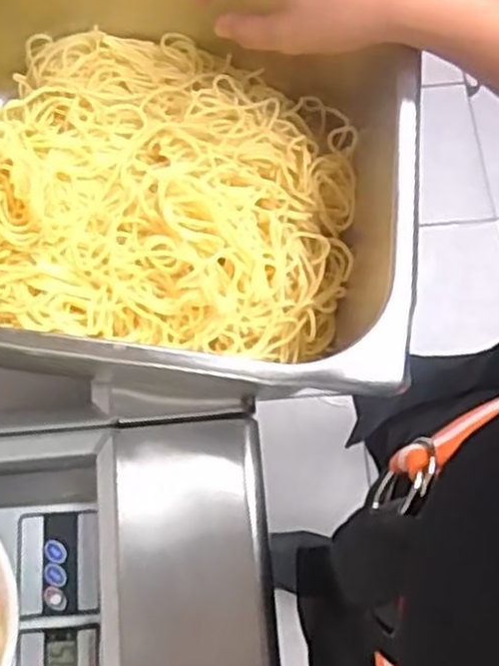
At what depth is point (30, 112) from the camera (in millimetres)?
480

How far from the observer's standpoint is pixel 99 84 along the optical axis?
0.485 m

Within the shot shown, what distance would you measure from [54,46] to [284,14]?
0.184m

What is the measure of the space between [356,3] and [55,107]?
0.207 metres

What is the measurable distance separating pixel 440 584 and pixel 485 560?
0.073ft

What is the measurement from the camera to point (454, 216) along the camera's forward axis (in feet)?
5.175

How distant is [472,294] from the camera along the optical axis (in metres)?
1.364

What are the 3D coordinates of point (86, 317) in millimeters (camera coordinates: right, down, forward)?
(-89, -10, 412)

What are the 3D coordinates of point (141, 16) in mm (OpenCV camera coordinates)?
(-72, -209, 485)

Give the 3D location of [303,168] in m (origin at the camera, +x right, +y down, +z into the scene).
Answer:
(0.034, -0.105, 0.476)

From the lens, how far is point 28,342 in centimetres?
36.1

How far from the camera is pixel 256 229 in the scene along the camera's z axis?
444 mm

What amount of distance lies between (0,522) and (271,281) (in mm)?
263

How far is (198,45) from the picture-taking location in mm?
497

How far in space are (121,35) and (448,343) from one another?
97.6 centimetres

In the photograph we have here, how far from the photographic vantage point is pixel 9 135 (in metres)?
0.459

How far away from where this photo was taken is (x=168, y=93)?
1.621 feet
